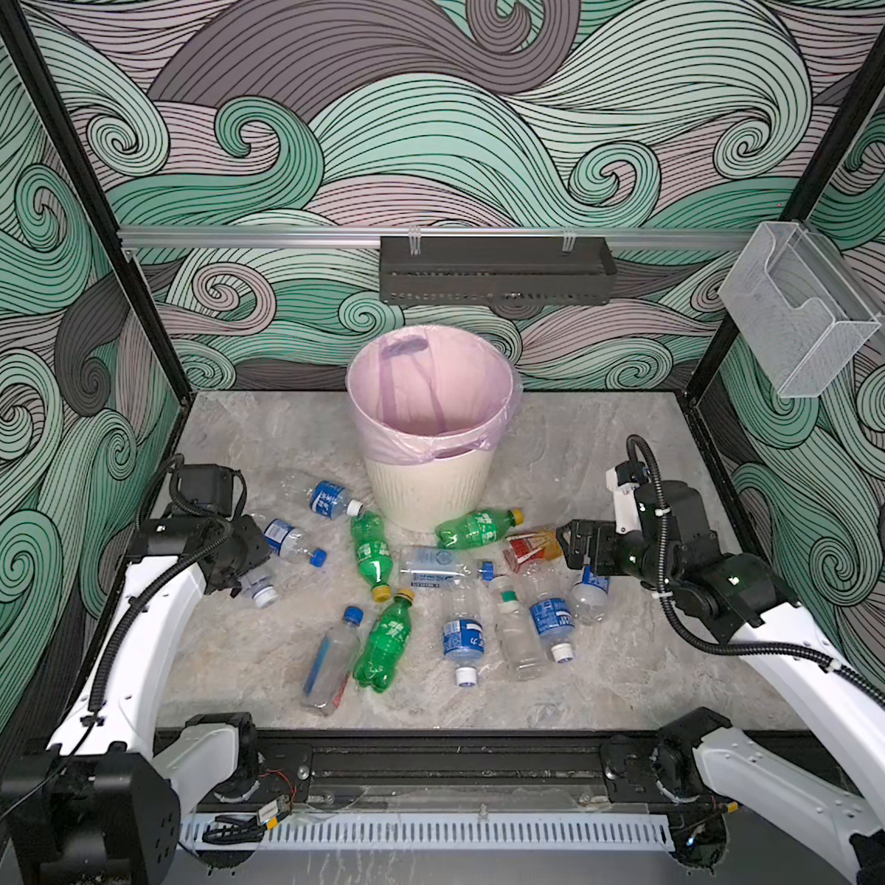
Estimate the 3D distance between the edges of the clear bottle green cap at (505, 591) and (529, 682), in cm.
13.9
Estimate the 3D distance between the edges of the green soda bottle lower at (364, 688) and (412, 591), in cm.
16.4
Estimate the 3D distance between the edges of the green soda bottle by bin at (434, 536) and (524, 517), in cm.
16.8
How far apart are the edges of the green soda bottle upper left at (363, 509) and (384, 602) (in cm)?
17.1
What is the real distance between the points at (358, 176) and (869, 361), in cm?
84.7
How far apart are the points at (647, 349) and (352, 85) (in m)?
0.80
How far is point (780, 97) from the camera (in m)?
0.81
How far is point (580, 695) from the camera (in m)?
0.82
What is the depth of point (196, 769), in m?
0.55
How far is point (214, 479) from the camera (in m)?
0.64
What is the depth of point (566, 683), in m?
0.83
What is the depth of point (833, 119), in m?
0.83
